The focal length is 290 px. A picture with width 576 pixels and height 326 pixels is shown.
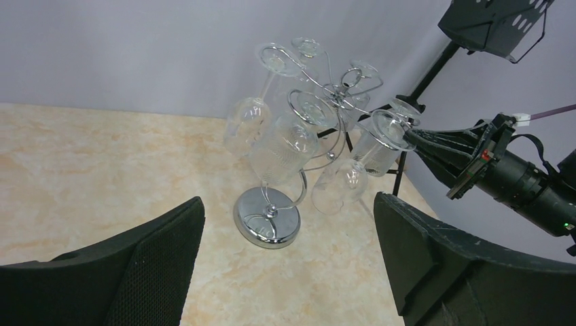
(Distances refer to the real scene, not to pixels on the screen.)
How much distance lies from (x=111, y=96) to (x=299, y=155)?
1.713 ft

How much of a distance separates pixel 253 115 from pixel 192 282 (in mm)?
293

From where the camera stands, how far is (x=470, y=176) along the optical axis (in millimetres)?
342

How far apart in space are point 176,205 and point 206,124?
271 mm

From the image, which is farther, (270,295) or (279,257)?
(279,257)

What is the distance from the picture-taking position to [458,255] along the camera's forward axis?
7.7cm

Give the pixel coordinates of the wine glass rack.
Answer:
[266, 219]

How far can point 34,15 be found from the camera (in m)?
0.49

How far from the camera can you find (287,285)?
0.55 meters

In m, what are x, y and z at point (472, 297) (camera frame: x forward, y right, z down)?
(0.071, 0.044, 0.033)

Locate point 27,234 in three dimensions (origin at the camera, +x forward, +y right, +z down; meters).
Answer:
(0.435, -0.398, 0.107)

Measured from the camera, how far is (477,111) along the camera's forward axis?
2.832ft

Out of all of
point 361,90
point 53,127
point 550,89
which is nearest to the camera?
point 361,90

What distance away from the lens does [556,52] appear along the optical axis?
0.71m

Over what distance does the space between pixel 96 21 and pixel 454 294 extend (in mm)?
680

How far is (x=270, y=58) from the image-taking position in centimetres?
39.5

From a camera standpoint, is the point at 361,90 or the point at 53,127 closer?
the point at 361,90

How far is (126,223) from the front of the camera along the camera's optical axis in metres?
0.51
